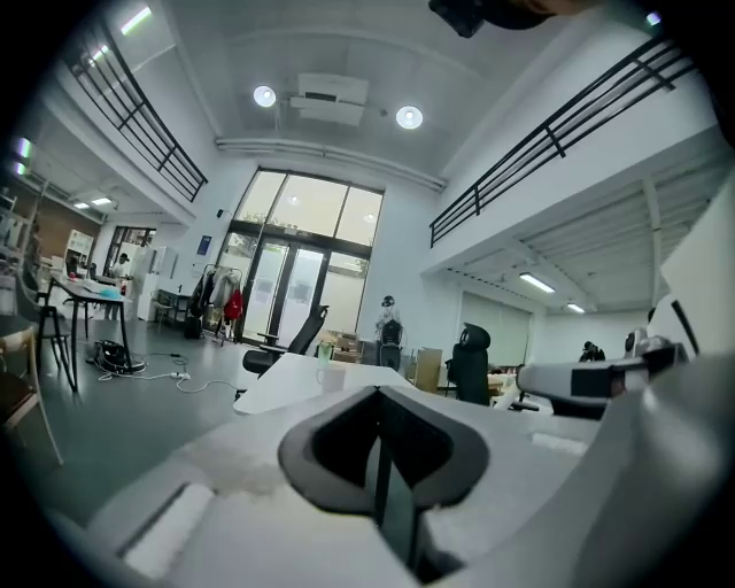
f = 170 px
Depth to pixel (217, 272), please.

2.81 metres.

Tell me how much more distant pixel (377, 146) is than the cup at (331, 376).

2.79 metres.

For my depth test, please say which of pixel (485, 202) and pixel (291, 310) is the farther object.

Pixel (291, 310).

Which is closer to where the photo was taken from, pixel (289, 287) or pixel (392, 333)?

Pixel (392, 333).

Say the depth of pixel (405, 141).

3.21 metres.

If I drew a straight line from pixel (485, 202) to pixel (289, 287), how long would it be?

3.94 metres.

